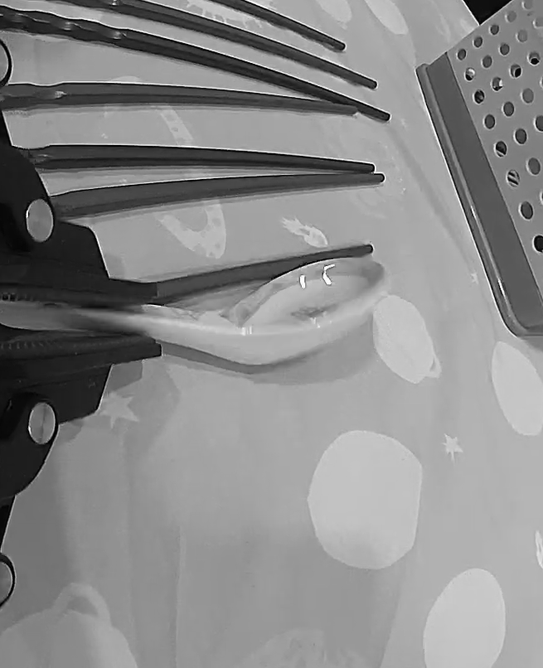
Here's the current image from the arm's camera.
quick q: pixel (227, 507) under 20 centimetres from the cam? Yes
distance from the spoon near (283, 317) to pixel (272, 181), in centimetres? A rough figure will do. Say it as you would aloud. Six centimetres
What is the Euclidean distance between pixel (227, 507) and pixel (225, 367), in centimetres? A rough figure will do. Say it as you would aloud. Four centimetres
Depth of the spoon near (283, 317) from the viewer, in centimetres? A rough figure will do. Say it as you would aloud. Sixteen centimetres
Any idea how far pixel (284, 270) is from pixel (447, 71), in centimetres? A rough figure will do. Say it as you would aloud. Twenty-one centimetres
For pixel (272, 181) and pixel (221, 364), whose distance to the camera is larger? Pixel (272, 181)
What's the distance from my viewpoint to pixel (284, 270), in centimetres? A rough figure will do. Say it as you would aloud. Seventeen centimetres
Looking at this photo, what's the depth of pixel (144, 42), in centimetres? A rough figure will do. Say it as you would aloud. Seventeen centimetres
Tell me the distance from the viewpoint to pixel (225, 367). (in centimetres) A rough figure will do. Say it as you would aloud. Fifteen centimetres
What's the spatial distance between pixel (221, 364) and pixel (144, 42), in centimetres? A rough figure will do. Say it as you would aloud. Thirteen centimetres
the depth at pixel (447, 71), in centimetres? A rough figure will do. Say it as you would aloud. Twenty-eight centimetres
